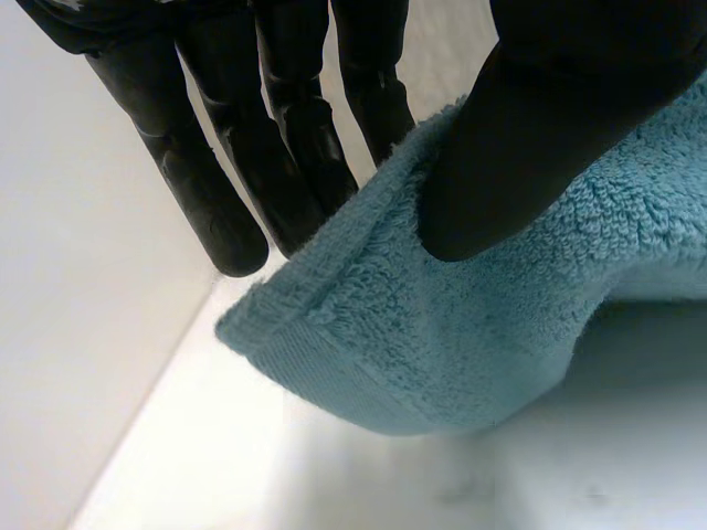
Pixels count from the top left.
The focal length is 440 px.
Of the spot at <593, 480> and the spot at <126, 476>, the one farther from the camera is the spot at <126, 476>.
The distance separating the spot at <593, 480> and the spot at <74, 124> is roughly 599 millimetres.
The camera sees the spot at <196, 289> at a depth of 627 millimetres.
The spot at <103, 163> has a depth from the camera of 529 millimetres.
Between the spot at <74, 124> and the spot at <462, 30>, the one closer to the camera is the spot at <74, 124>.
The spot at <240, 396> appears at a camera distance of 355 millimetres.
